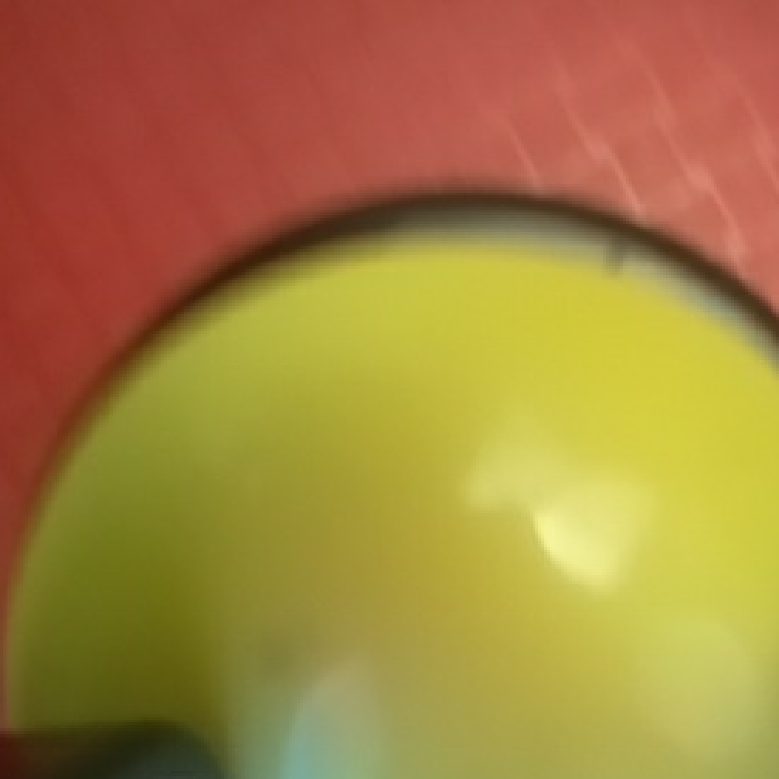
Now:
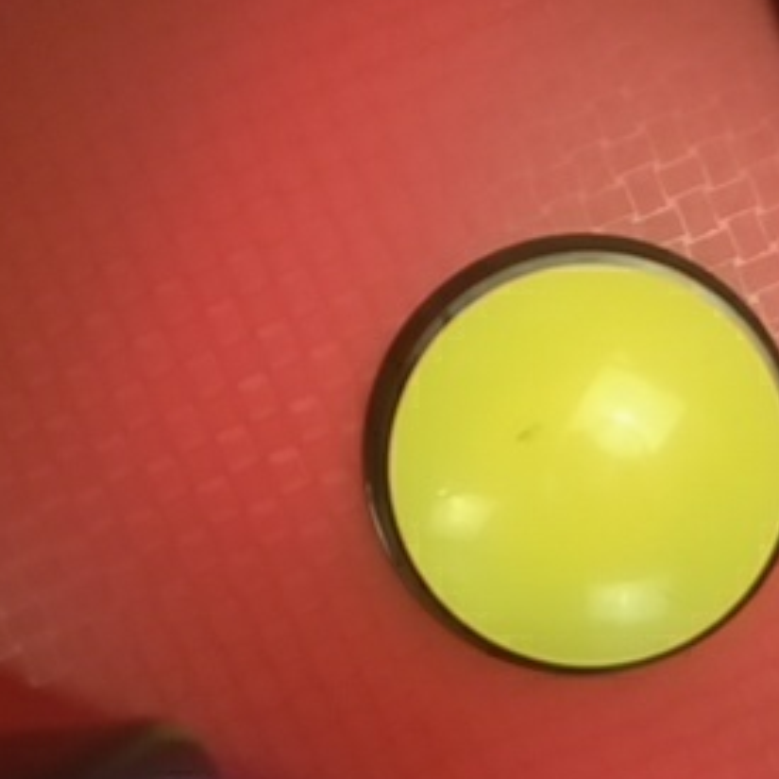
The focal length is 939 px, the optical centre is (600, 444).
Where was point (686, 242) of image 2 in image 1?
[644, 213]
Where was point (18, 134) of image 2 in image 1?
out of view
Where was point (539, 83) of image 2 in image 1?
out of view
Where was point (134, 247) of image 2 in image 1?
out of view
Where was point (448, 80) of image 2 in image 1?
out of view
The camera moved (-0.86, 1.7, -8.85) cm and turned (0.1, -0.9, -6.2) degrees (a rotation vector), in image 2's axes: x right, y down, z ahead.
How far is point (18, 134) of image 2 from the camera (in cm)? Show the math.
Match in image 1: out of view, so can't triangulate
Estimated depth ≈ 18.3 cm
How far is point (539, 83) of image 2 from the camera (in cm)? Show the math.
Match in image 1: out of view, so can't triangulate
Estimated depth ≈ 18.9 cm
